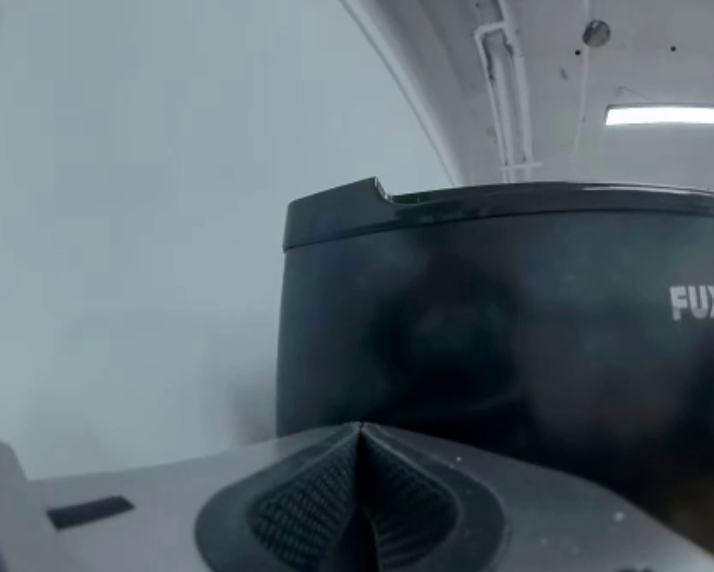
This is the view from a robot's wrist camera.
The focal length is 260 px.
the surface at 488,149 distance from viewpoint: 109.8 inches
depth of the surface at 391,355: 4.4 inches
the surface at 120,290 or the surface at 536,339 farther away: The surface at 120,290
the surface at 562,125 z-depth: 95.8 inches
